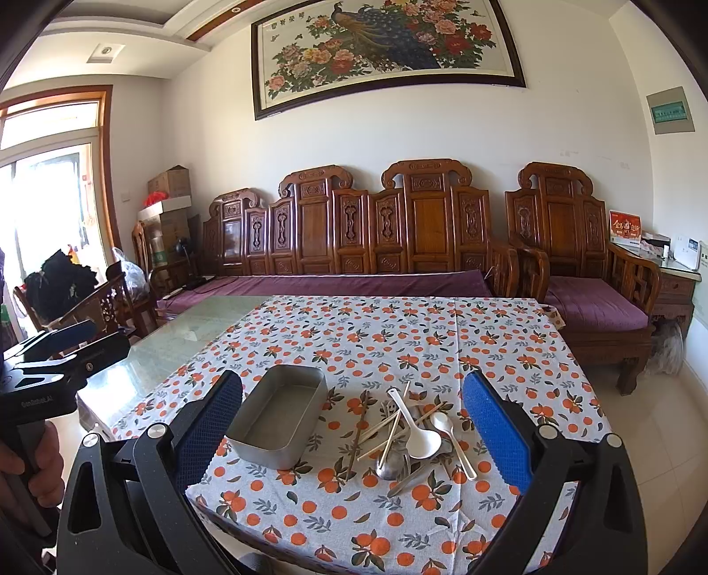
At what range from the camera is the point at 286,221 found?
173.3cm

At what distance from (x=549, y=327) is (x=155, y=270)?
2.182 meters

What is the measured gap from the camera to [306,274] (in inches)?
68.45

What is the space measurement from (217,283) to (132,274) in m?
0.737

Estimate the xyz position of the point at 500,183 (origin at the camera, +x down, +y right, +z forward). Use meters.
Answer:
(-0.660, 0.846, 1.298)

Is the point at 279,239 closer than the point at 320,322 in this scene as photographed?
No

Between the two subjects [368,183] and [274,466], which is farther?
[368,183]

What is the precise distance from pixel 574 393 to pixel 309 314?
77.7cm

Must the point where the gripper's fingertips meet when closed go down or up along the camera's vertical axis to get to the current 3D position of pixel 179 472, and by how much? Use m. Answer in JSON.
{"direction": "down", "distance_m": 0.019}

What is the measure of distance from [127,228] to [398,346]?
7.920 ft

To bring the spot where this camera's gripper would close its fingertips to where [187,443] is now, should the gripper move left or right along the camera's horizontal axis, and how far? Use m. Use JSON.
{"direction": "left", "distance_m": 0.055}

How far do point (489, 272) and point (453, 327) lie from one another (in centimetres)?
72.4

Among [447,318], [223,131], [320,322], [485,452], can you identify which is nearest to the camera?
[485,452]

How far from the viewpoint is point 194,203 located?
2.015 m

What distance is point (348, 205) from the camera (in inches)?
62.10

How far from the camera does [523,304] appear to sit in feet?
2.475

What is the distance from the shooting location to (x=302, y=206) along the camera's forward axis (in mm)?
1674

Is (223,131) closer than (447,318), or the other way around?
(447,318)

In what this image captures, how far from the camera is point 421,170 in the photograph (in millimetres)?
1387

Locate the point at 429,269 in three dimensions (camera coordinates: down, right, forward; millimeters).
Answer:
(-164, 427, 1481)

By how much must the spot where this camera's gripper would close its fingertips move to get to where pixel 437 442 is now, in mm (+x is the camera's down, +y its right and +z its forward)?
(176, 124, 217)

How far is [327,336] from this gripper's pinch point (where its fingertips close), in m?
0.612

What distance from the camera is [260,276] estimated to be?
1.794 meters

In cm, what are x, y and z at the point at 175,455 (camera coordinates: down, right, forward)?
(5.0, -5.6, 6.2)

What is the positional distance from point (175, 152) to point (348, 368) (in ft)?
8.535

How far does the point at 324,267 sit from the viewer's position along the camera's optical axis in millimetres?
1687

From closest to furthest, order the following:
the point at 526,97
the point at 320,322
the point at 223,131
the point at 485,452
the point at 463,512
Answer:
the point at 463,512
the point at 485,452
the point at 320,322
the point at 526,97
the point at 223,131
